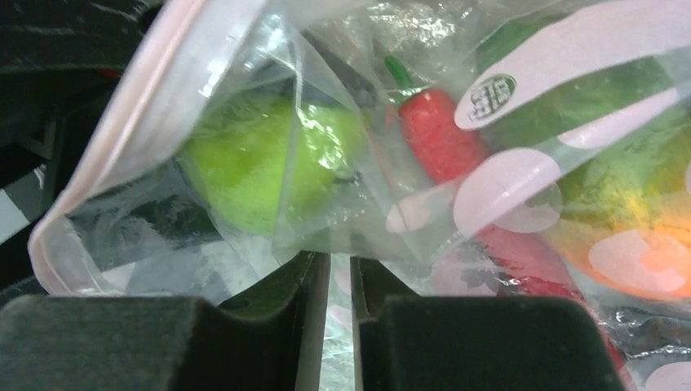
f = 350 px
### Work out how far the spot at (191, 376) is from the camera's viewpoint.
3 cm

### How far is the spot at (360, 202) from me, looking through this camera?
13 cm

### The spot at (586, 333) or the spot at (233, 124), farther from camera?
the spot at (233, 124)

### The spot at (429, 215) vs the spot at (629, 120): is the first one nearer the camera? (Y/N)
N

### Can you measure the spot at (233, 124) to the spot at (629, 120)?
12 cm

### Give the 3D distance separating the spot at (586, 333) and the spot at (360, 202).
10 cm

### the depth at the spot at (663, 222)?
11 cm

